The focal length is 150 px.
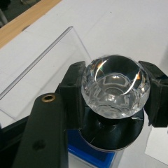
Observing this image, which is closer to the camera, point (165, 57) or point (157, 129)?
point (157, 129)

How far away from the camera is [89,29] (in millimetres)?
361

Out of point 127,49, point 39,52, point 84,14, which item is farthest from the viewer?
point 84,14

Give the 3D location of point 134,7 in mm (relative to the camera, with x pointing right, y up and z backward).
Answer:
(136, 205, -393)

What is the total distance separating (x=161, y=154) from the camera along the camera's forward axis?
18.3cm

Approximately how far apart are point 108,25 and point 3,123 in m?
0.294

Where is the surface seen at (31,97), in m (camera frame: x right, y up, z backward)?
(-0.085, -0.023, -0.264)

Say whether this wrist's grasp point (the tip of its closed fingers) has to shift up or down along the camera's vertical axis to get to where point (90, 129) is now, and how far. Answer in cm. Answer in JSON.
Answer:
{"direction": "down", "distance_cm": 3.6}

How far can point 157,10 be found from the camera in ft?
1.223

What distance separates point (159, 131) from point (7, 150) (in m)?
0.194

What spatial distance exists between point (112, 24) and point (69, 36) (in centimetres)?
18.6

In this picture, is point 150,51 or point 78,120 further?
point 150,51

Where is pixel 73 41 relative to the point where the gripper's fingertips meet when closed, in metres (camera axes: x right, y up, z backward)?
(-0.034, 0.059, -0.126)

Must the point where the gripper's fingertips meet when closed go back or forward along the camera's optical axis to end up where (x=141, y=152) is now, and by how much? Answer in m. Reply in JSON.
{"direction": "forward", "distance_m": 0.082}

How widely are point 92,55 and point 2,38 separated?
243mm

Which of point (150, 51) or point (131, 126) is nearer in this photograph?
point (131, 126)

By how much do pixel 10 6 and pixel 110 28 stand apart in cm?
204.2

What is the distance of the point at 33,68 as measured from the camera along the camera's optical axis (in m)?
0.183

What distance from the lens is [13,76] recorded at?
30.2 cm

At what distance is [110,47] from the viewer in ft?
1.032

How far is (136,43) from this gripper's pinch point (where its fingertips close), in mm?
240

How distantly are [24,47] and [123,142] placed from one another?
0.316 meters

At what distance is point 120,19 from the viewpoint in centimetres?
37.2

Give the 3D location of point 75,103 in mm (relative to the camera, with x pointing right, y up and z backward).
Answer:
(-5, -11, -85)

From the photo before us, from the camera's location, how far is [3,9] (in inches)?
75.15

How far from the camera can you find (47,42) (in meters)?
0.351

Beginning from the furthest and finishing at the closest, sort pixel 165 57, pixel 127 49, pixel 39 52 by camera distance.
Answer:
pixel 39 52 > pixel 127 49 > pixel 165 57
